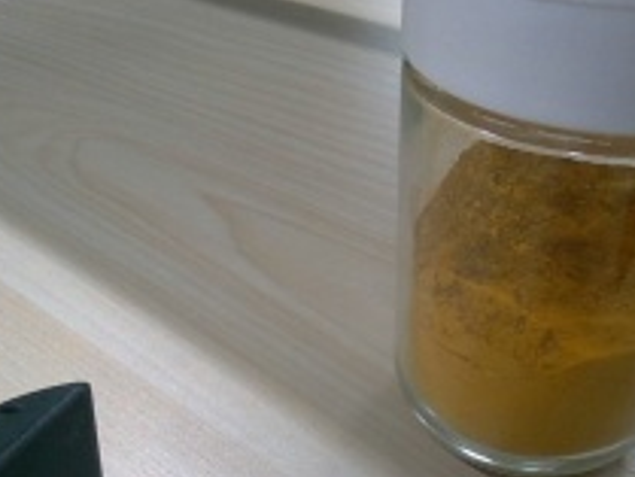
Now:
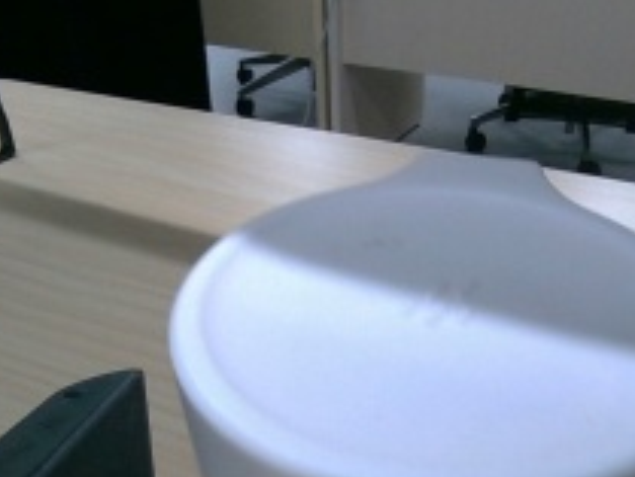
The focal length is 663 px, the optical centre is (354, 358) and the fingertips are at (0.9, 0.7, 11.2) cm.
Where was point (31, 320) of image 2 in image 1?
[173, 71]
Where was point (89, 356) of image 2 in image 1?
[231, 96]
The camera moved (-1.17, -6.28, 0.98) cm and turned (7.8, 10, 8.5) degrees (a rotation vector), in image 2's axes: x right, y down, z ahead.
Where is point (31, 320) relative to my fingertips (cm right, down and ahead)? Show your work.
Same point in image 1: (173, 71)
Lens distortion: small
With the camera's turn undone = (173, 71) rotated by (-7.8, -10, -8.5) degrees = (17, 195)
Parallax in y = 195 − 320 = -125 px
Pixels from centre = 195 − 358 = -163 px
Depth = (focal length × move down − pixels from centre × move ahead) / parallax = (663 × (-6.28) − (-163) × 0.98) / (-125) = (-4163.64 − (-159.74)) / (-125) = -4003.9 / (-125) = 32.0 cm
Right of the camera = (x − centre x) × depth / focal length = (31 − 354) × 32.0 / 663 = -15.6 cm
Down from the camera = (y − centre y) × depth / focal length = (320 − 358) × 32.0 / 663 = -1.8 cm
Offset = (right, down, depth) − fingertips = (-15.6, -1.8, 32.0) − (0.9, 0.7, 11.2) = (-16.5, -2.5, 20.8) cm
Would closing now pinch that exact spot? no
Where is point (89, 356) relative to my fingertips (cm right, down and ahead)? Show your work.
Same point in image 1: (231, 96)
Lens distortion: small
With the camera's turn undone = (231, 96) rotated by (-7.8, -10, -8.5) degrees = (82, 214)
Parallax in y = 214 − 356 = -142 px
Pixels from centre = 214 − 358 = -144 px
Depth = (focal length × move down − pixels from centre × move ahead) / parallax = (663 × (-6.28) − (-144) × 0.98) / (-142) = (-4163.64 − (-141.12)) / (-142) = -4022.52 / (-142) = 28.3 cm
Right of the camera = (x − centre x) × depth / focal length = (89 − 354) × 28.3 / 663 = -11.3 cm
Down from the camera = (y − centre y) × depth / focal length = (356 − 358) × 28.3 / 663 = -0.1 cm
Offset = (right, down, depth) − fingertips = (-11.3, -0.1, 28.3) − (0.9, 0.7, 11.2) = (-12.2, -0.8, 17.1) cm
Would closing now pinch that exact spot? no
